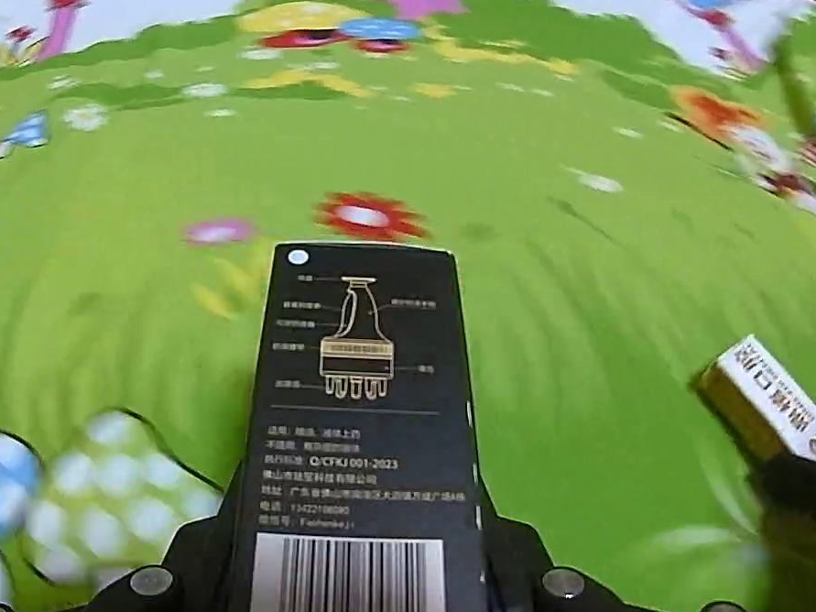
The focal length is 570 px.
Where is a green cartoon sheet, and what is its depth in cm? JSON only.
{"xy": [144, 262], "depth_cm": 18.9}
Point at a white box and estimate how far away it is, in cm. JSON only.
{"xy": [778, 403], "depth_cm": 15.7}
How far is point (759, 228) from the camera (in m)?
0.26
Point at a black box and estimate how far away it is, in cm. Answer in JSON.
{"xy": [363, 426], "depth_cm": 9.1}
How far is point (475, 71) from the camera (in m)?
0.32
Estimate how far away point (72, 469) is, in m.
0.14
